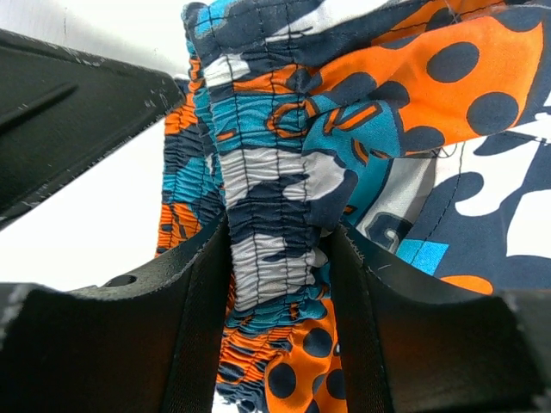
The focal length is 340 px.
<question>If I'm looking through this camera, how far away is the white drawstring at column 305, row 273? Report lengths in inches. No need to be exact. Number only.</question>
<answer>not in view</answer>
